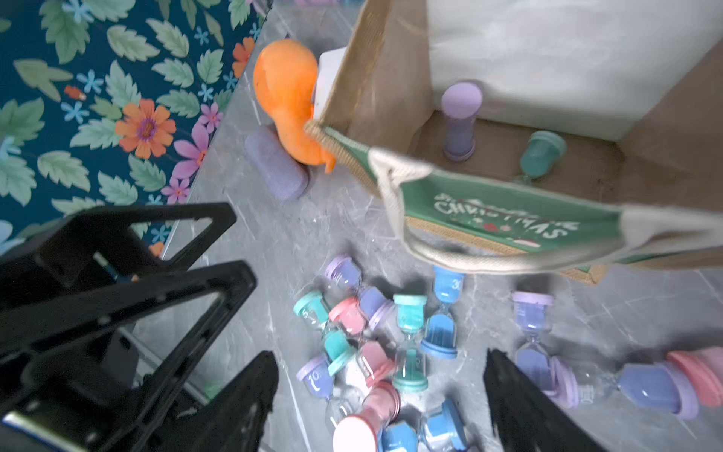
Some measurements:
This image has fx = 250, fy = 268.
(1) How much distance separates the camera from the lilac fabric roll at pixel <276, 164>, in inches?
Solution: 16.5 inches.
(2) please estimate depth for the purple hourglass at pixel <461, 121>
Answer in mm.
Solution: 278 millimeters.
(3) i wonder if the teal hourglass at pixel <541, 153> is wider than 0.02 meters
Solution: Yes.
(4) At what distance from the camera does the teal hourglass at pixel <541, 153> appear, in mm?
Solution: 307 millimeters.
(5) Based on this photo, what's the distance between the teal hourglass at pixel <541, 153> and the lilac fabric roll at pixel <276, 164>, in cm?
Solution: 38.0 centimeters.
